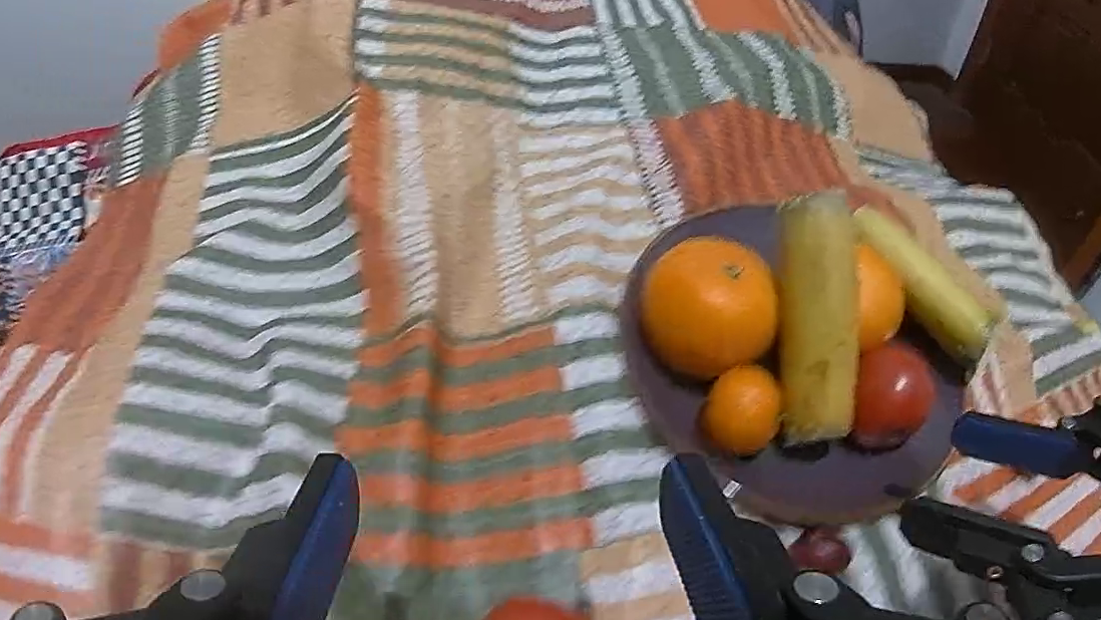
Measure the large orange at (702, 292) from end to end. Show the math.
True span ≈ 6.2 cm
Edge pixels: (680, 241), (734, 366)
Apparent span = sqrt((734 - 680)^2 + (366 - 241)^2) = 136 px
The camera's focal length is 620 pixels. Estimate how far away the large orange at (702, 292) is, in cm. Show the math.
Distance from the camera = focal length * true span / apparent span = 620 * 6.2 / 136 = 28.3 cm
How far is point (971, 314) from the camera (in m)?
0.252
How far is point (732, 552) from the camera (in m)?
0.088
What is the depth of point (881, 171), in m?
0.451
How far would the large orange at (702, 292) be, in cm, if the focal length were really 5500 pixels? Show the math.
Distance from the camera = focal length * true span / apparent span = 5500 * 6.2 / 136 = 250.7 cm
